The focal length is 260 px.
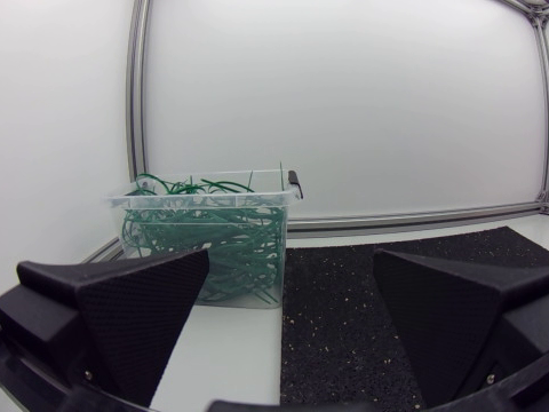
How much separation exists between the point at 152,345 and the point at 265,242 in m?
0.250

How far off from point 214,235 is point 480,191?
0.755m

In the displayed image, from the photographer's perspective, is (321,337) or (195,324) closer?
(321,337)

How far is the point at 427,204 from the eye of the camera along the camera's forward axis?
623 millimetres

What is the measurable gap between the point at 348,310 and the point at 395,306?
0.253 m

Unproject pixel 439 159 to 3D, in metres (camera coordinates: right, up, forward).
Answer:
(0.444, 0.118, 0.588)

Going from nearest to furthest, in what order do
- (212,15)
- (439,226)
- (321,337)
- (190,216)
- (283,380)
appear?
(283,380), (321,337), (190,216), (212,15), (439,226)

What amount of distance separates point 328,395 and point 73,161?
542 millimetres

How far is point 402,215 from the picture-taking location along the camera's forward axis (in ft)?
1.994

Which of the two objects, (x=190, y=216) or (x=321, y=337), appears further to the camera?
(x=190, y=216)

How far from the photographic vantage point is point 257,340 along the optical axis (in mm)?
292

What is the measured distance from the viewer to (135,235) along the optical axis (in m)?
0.331

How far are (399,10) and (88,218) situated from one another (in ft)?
2.938

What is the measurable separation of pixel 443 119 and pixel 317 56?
374 millimetres

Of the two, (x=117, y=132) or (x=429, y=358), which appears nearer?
(x=429, y=358)

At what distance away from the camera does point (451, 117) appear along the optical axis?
55.4cm

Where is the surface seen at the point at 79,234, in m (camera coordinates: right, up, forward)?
(-0.385, -0.063, 0.405)

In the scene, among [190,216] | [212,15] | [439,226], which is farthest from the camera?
[439,226]

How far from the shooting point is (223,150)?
0.614m

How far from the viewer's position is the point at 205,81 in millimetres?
569

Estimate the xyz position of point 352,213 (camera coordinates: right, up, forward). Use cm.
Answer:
(19.9, -2.1, 64.0)

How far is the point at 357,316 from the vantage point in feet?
1.006

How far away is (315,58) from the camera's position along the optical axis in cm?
54.1
